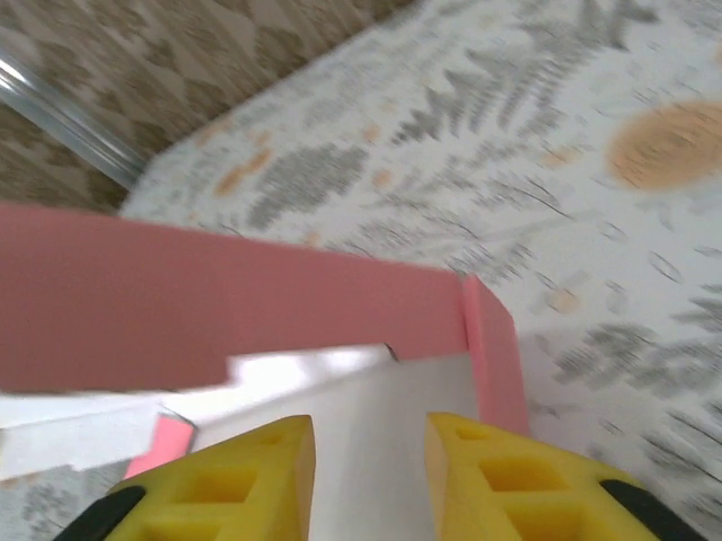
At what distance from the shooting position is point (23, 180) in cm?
60.0

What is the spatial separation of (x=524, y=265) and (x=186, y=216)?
1.211 feet

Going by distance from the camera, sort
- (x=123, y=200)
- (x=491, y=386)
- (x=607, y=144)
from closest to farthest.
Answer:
1. (x=491, y=386)
2. (x=607, y=144)
3. (x=123, y=200)

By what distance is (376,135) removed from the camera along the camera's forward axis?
31.5 cm

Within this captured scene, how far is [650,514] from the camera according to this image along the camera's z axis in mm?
56

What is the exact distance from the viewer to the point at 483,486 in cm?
6.3

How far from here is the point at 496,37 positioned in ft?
0.96

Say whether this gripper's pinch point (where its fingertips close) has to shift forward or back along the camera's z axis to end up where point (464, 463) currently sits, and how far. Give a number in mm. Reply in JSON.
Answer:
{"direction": "back", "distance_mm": 24}

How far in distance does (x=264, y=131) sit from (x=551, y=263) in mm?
358

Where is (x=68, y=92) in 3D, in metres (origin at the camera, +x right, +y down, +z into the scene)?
(-0.422, -0.253, 0.620)

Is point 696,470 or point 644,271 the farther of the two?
point 644,271

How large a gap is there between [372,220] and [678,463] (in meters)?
0.18

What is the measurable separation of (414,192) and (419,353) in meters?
0.17

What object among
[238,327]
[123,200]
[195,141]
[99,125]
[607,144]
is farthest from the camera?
[123,200]

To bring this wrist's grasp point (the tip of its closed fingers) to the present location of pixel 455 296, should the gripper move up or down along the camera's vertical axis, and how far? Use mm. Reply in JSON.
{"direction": "up", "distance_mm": 29}

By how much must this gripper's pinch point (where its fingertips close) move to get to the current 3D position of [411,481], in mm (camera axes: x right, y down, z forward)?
(15, 37, 57)

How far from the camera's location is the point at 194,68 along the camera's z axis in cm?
54.3

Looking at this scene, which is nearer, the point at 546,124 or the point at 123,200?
the point at 546,124

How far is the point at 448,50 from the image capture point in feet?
1.05

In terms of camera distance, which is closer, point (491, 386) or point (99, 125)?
point (491, 386)

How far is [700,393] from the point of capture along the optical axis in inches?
4.96

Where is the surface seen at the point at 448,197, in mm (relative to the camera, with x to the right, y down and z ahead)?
(45, -39, 235)

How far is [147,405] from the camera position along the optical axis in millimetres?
214

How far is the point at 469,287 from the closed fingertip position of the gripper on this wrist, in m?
0.05

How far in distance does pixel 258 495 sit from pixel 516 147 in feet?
0.69

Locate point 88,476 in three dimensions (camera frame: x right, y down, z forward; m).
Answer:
(-0.186, 0.139, 0.294)
